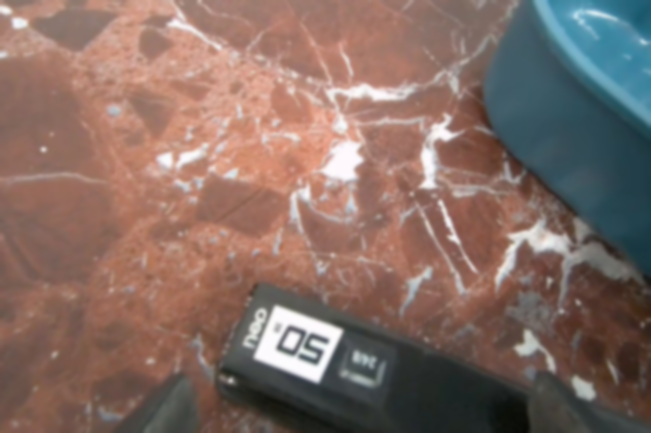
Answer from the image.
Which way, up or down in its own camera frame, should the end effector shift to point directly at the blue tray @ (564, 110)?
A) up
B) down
A
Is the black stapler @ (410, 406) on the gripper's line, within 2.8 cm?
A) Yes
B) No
A
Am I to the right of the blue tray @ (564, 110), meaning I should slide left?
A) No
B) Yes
A
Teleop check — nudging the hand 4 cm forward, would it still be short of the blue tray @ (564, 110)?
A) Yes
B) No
A
